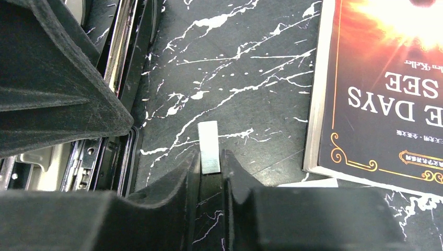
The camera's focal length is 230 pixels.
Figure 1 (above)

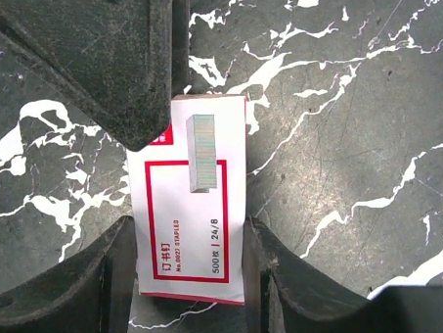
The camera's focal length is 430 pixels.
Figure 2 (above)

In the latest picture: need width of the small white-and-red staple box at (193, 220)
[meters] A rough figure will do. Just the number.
0.04
